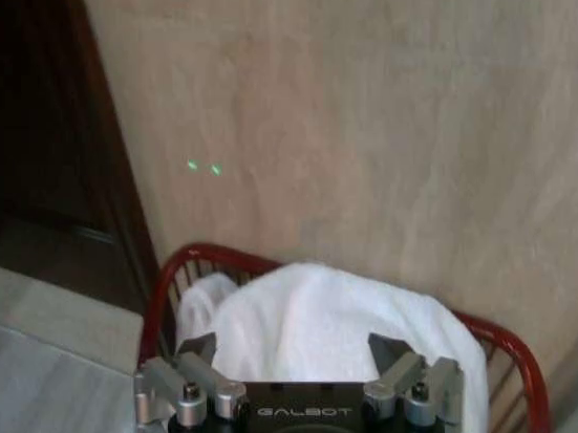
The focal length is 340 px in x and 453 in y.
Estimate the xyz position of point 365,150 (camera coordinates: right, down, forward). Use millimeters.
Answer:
(66, -43, 299)

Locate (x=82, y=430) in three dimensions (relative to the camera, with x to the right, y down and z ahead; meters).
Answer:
(-0.407, 0.316, 0.632)

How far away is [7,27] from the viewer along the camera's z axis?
0.473 meters

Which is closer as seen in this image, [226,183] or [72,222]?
[226,183]

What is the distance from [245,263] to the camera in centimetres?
40.0

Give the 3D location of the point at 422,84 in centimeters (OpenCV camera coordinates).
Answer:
(10.0, -7.4, 26.1)

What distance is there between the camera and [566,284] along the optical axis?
0.307 metres

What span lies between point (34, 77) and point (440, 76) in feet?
1.862

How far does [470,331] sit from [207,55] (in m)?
0.326

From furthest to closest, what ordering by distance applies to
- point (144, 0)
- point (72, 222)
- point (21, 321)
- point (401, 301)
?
point (21, 321) → point (72, 222) → point (401, 301) → point (144, 0)

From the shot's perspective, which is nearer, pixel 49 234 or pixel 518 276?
pixel 518 276

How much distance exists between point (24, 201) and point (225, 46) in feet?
2.115

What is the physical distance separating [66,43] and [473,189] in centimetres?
37.4

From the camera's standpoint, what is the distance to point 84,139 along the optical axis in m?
0.356

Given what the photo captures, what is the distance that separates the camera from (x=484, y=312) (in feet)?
1.142

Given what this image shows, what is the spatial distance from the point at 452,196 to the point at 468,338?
112mm

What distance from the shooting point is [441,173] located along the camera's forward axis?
29.1cm

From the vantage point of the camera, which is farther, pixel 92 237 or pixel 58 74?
pixel 92 237

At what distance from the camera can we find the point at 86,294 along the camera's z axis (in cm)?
79.3

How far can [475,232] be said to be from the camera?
30.8 cm

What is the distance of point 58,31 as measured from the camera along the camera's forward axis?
11.73 inches

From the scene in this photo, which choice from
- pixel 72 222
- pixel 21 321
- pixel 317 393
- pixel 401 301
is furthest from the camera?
pixel 21 321

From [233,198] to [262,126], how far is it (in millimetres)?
81
